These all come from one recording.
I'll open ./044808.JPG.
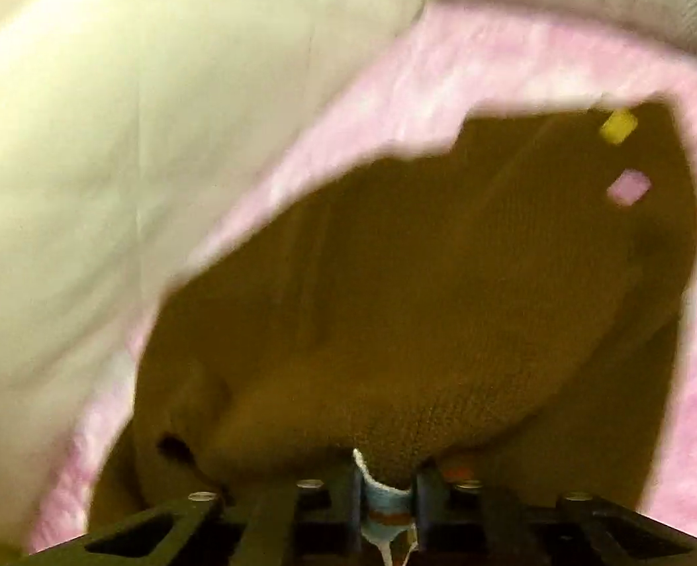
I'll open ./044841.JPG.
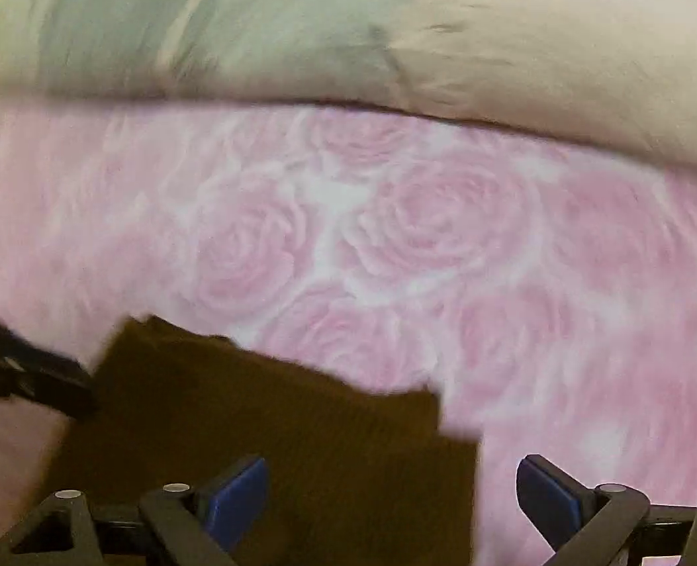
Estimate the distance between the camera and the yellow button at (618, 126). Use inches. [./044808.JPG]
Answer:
Approximately 12 in
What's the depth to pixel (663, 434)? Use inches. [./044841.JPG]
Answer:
Approximately 9 in
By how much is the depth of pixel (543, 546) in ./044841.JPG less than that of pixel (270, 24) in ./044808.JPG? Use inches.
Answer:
9 in
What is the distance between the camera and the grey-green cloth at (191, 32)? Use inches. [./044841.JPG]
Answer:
Approximately 20 in
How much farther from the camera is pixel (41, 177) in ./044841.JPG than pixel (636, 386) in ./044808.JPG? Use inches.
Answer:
13 in
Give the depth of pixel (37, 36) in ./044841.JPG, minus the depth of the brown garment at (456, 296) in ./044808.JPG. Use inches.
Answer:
14 in
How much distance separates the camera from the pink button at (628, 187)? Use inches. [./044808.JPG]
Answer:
Approximately 11 in
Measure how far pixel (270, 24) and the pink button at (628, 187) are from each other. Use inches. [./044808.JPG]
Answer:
Approximately 14 in
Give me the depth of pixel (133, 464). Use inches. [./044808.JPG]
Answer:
Approximately 11 in
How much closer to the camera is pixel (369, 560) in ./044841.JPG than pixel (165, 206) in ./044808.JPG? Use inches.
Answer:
8 in
